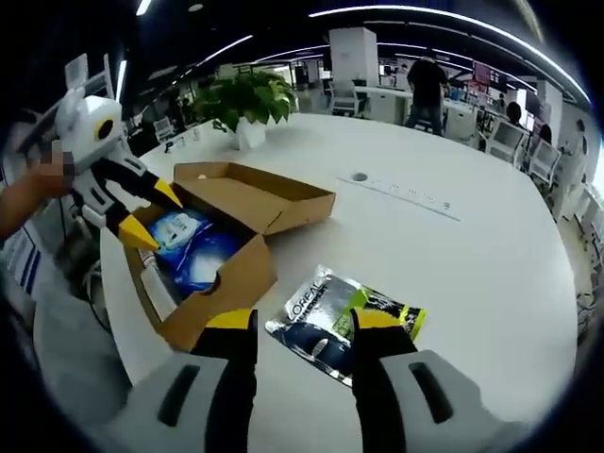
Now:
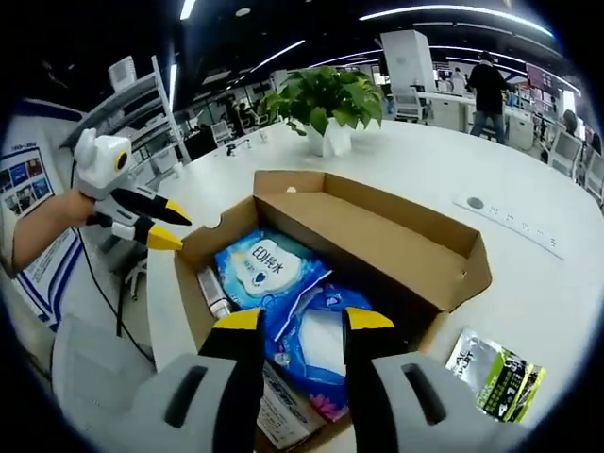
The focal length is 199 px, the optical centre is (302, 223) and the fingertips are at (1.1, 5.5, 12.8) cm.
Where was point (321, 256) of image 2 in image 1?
[213, 218]
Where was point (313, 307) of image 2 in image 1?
[200, 247]
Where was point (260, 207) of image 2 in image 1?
[178, 190]
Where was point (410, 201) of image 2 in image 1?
[284, 177]
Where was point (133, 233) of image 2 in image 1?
[104, 222]
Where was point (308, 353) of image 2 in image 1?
[194, 275]
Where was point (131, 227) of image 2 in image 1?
[102, 216]
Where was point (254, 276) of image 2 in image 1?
[171, 236]
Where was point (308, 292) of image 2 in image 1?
[196, 237]
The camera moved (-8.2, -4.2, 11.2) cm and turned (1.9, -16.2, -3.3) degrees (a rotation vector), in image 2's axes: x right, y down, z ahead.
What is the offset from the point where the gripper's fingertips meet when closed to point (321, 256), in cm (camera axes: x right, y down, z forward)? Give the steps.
Same point in image 1: (213, 218)
Lens distortion: too large to triangulate
Estimated depth ≈ 21.2 cm
Right of the camera = (x - centre x) · depth / focal length = (321 - 302) · 21.2 / 199 = 2.0 cm
Down from the camera = (y - centre y) · depth / focal length = (256 - 223) · 21.2 / 199 = 3.5 cm
Offset = (right, down, depth) - fingertips = (2.0, 3.5, 21.2) - (1.1, 5.5, 12.8) = (0.9, -2.0, 8.4) cm
Between the fingers? no
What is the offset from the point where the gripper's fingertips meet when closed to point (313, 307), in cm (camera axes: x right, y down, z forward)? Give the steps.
Same point in image 1: (200, 247)
Lens distortion: small
Without the rotation = (200, 247) rotated by (-1.9, 16.2, 3.3) degrees = (262, 247)
Disparity in y = 247 - 307 = -60 px
Pixels from centre = 247 - 223 = 24 px
Depth = (focal length · move down - pixels from centre · move ahead) / disparity = (199 · (-4.2) - 24 · 11.2) / (-60) = (-835.8 - 268.8) / (-60) = -1104.6 / (-60) = 18.4 cm
Right of the camera ≈ 1.1 cm
Down from the camera ≈ 8.2 cm
Offset = (right, down, depth) - fingertips = (1.1, 8.2, 18.4) - (1.1, 5.5, 12.8) = (0.0, 2.7, 5.6) cm
Between the fingers? no
